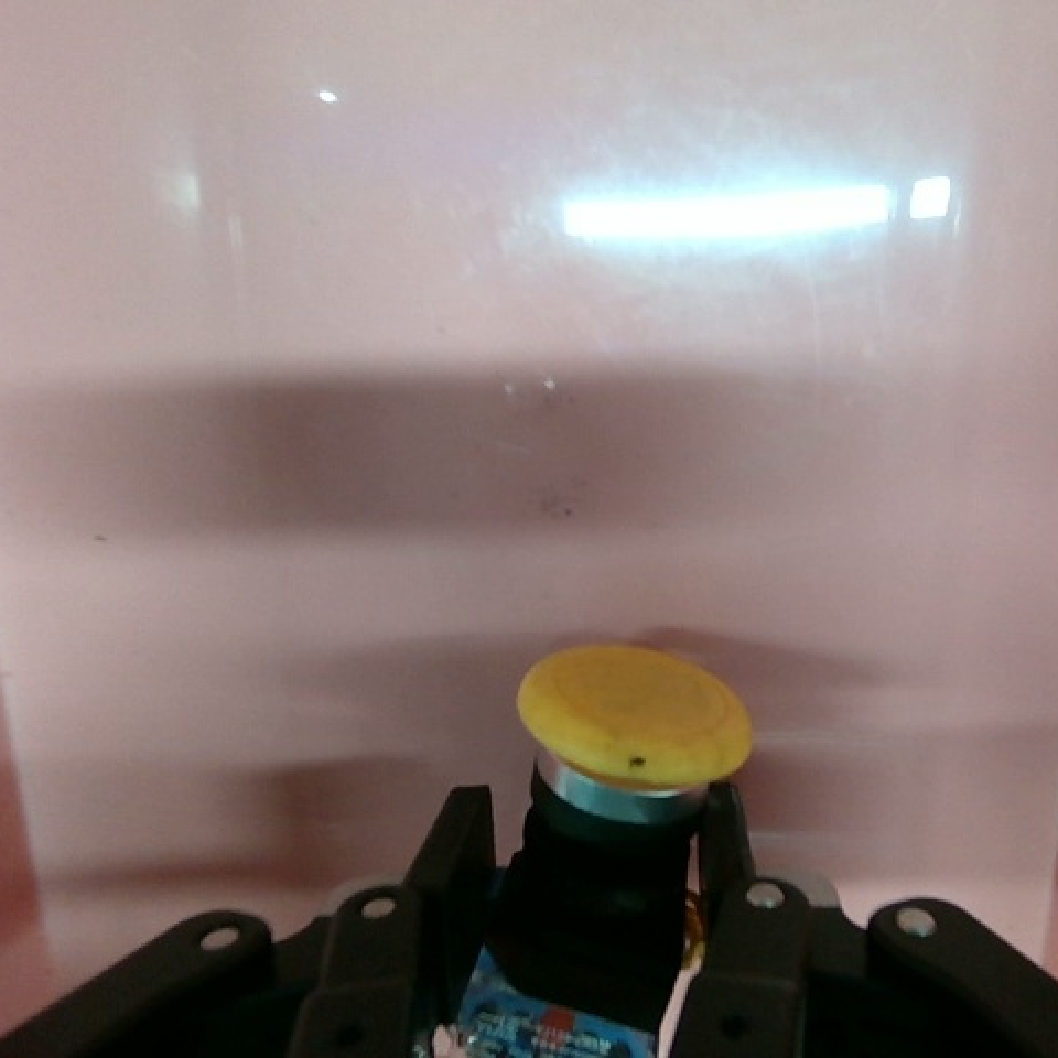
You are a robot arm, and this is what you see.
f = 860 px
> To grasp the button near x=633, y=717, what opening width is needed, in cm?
4.1 centimetres
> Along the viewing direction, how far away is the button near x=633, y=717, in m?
0.140 metres
